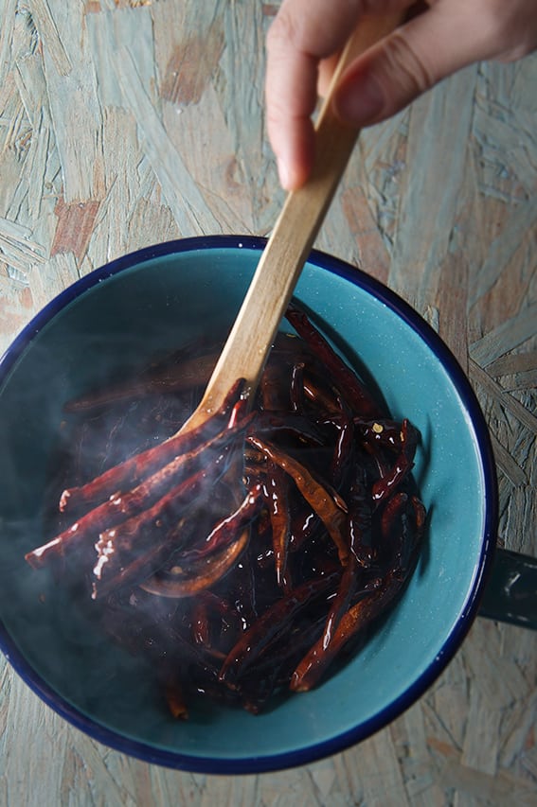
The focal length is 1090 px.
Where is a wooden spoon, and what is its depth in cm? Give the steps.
Position in the image: (289, 244)
Opposite edges: (189, 429), (383, 17)
Size in pixels = sqrt((383 - 189)^2 + (429 - 17)^2) = 455 px
Actual size: about 17.0 cm
Depth = focal length * actual size / size in pixels = 1090 * 17.0 / 455 = 40.7 cm
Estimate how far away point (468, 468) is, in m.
0.425
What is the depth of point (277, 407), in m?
0.474
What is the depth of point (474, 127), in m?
0.558
